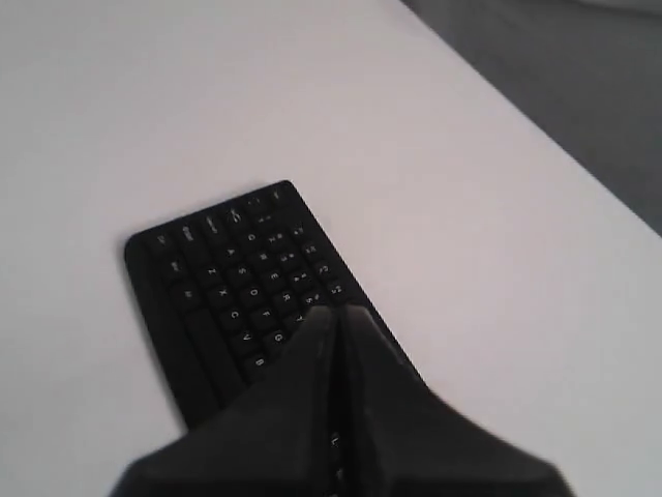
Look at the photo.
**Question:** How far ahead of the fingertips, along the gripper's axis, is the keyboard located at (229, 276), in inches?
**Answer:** Roughly 9.2 inches.

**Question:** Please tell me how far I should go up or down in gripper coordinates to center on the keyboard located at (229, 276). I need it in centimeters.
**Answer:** Move the gripper 8.9 centimeters down.

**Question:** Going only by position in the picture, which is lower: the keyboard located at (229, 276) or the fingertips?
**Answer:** In the picture, the fingertips appear lower than the keyboard located at (229, 276).

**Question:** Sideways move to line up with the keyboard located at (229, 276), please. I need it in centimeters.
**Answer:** Roughly 7.2 centimeters left.

